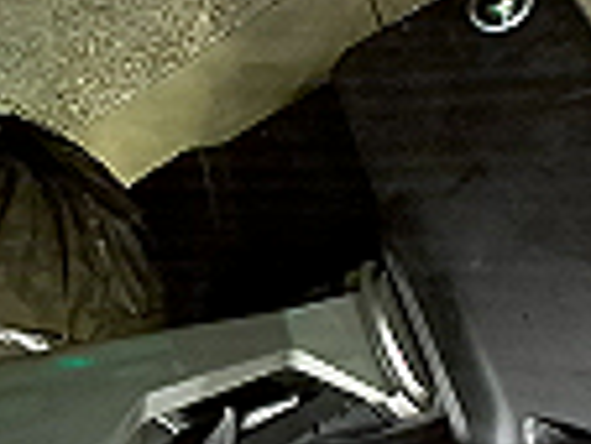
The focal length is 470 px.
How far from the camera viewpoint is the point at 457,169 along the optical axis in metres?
0.414

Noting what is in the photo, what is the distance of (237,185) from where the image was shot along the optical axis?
54.9cm

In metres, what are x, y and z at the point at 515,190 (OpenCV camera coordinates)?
(0.184, -0.026, 0.388)

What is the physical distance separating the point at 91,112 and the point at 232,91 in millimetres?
327

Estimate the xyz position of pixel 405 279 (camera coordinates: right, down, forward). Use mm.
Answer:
(90, 47, 383)

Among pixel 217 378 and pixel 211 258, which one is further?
pixel 211 258

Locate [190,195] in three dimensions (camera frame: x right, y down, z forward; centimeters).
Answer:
(-12.7, -3.2, 58.5)

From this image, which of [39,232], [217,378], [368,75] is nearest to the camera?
[217,378]

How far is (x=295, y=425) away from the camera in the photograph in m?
0.280

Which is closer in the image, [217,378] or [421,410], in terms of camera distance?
[217,378]

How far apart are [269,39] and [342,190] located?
19.75 inches

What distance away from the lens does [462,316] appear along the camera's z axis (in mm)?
390

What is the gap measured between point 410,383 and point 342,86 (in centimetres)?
30.0

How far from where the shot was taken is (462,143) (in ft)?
1.364

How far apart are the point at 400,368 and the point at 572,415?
0.443 feet

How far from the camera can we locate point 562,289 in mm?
359

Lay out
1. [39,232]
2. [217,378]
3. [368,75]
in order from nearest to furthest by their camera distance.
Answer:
[217,378] < [39,232] < [368,75]

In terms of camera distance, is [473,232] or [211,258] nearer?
[473,232]

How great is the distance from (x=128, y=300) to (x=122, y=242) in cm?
4.9

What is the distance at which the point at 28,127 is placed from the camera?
39.9 cm

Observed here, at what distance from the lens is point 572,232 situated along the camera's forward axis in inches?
14.24

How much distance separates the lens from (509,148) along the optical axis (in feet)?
1.297

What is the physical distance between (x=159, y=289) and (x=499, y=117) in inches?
13.41
